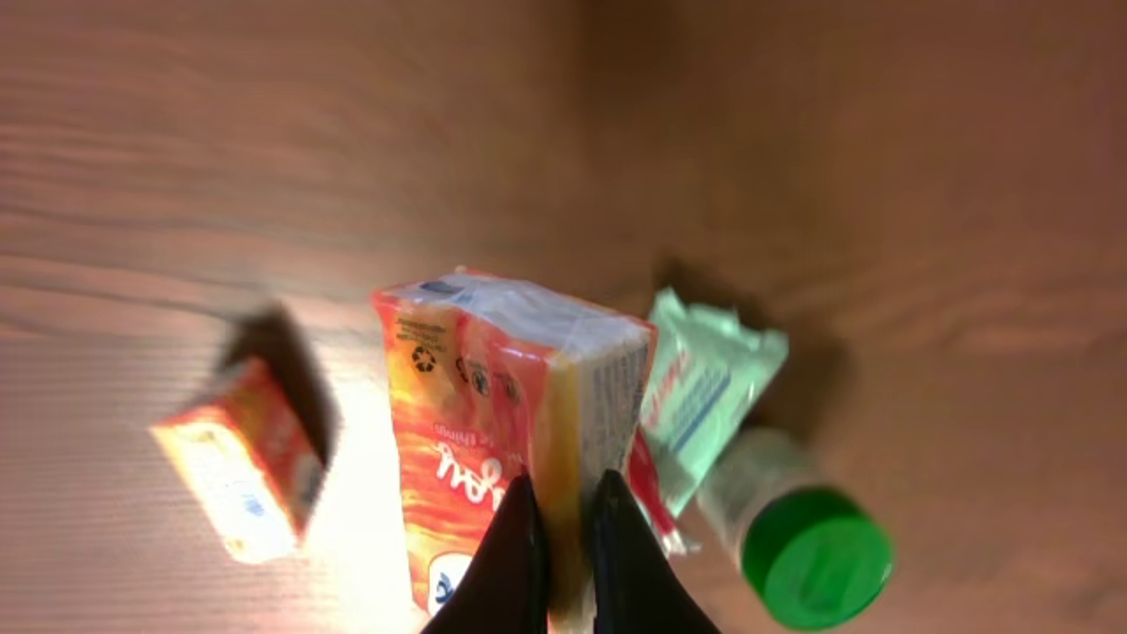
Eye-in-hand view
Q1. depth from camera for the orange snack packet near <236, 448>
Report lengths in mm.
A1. 229 mm.

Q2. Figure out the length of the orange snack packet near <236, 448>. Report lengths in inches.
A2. 2.9 in.

